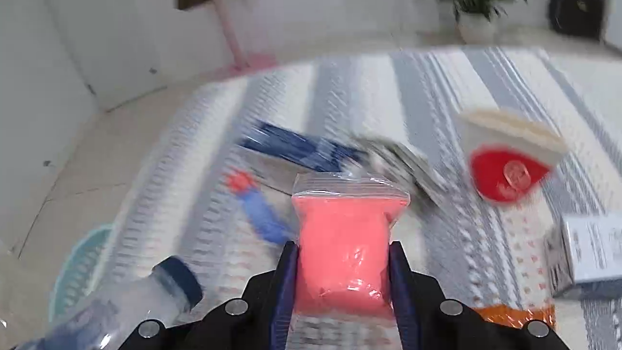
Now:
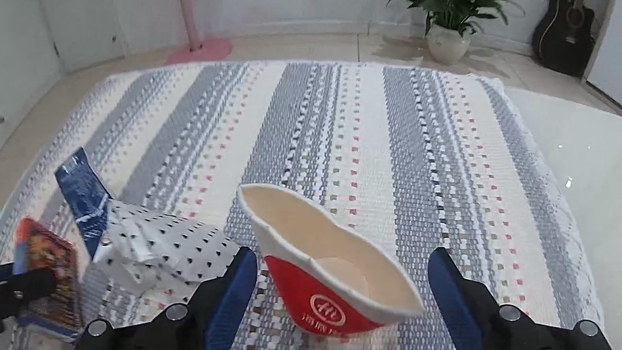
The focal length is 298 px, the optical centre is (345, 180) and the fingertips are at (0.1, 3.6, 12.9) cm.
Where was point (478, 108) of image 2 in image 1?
[537, 70]
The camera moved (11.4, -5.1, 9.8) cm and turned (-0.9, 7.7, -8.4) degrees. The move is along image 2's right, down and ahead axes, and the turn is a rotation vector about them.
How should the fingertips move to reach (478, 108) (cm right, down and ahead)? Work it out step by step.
Match in image 1: (537, 70)
Lens distortion: too large to triangulate
Estimated depth ≈ 30.3 cm
Right of the camera ≈ 14.9 cm
Down from the camera ≈ -8.1 cm
Offset = (right, down, depth) - fingertips = (14.9, -8.1, 30.3) - (0.1, 3.6, 12.9) = (14.8, -11.7, 17.4) cm
Between the fingers? no
